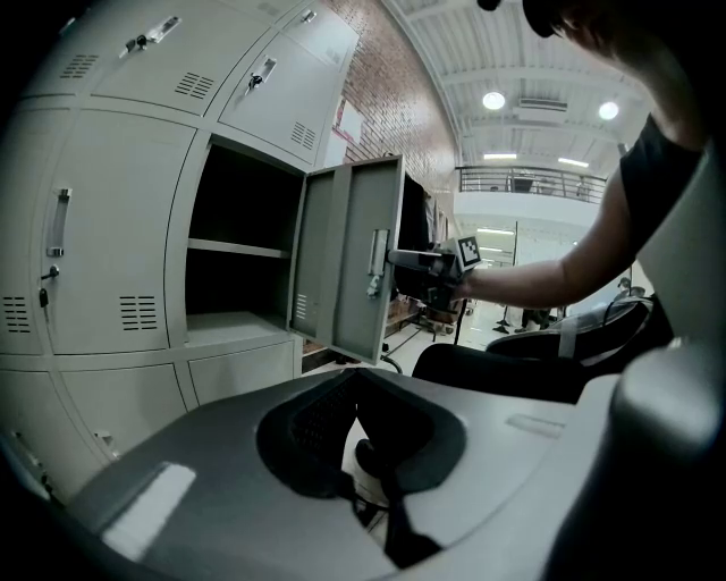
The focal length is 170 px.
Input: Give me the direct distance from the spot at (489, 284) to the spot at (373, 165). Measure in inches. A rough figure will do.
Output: About 13 inches apart.
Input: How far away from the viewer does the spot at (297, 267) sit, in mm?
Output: About 421 millimeters.
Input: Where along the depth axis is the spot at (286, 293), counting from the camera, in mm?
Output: Approximately 476 millimeters.
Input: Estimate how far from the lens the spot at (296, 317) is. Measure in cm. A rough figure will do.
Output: Somewhere near 42 centimeters.
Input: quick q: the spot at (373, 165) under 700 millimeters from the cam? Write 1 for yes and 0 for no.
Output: 1
